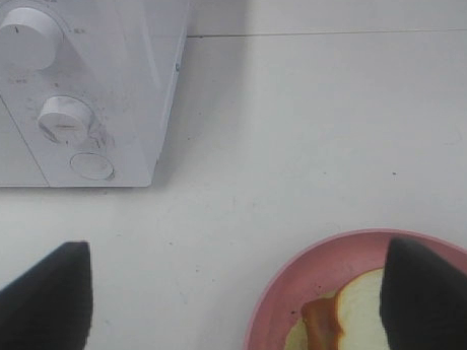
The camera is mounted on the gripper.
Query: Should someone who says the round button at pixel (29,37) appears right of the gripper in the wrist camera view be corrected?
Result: Yes
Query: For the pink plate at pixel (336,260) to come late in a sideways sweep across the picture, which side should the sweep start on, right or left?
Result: Left
